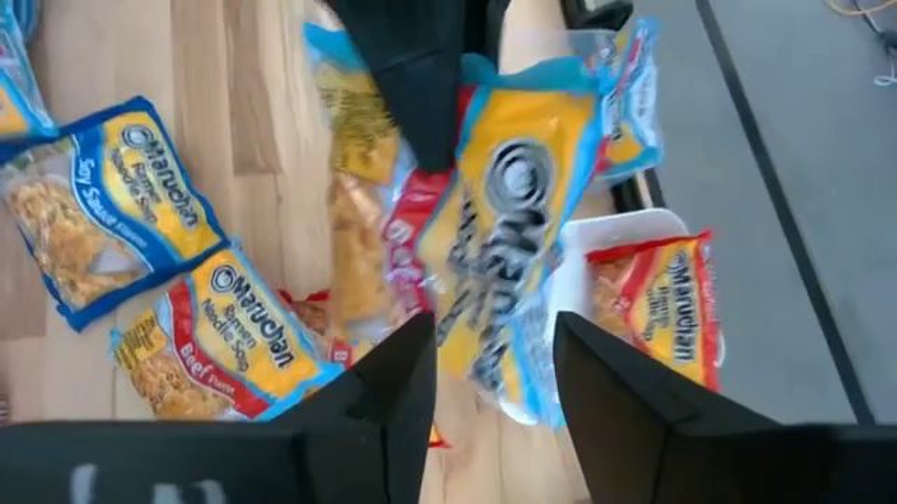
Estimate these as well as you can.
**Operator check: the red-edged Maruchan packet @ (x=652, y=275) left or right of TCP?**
That's right.

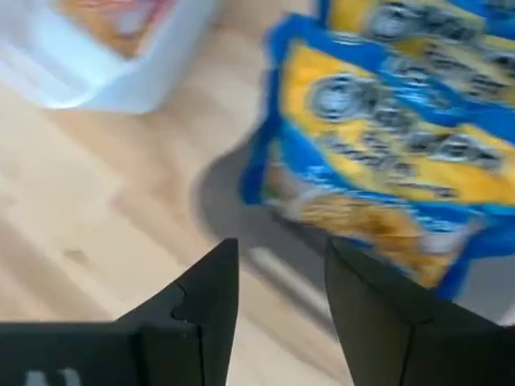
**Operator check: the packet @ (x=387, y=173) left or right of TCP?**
That's right.

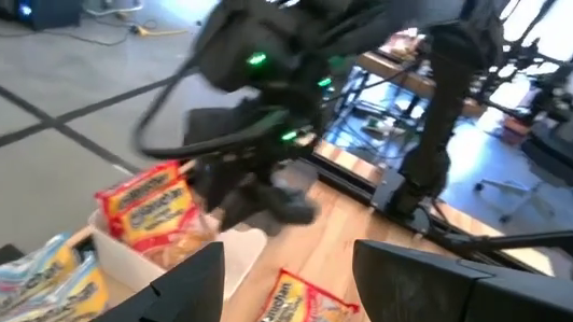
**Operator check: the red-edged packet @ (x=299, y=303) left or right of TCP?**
That's right.

